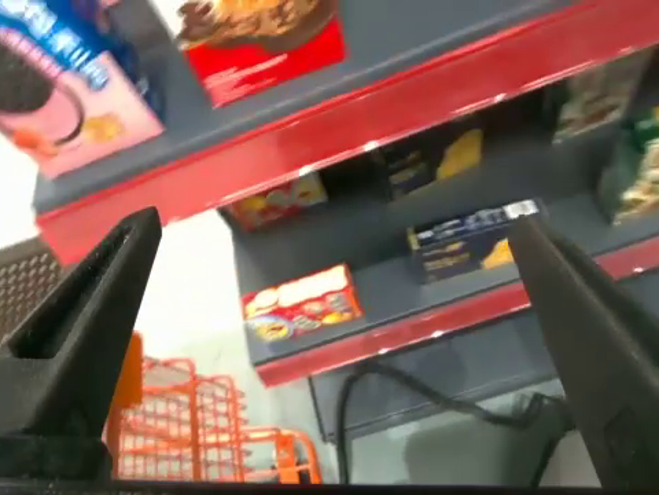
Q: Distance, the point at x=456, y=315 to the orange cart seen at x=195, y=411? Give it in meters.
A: 0.362 meters
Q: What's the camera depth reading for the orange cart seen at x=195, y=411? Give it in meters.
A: 0.490 meters
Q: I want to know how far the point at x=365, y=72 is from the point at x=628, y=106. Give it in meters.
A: 0.599 meters
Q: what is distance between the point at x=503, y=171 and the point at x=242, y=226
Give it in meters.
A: 0.402 meters
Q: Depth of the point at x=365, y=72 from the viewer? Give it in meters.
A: 0.272 meters
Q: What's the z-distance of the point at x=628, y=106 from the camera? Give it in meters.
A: 0.692 meters
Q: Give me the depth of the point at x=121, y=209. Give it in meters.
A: 0.288 meters
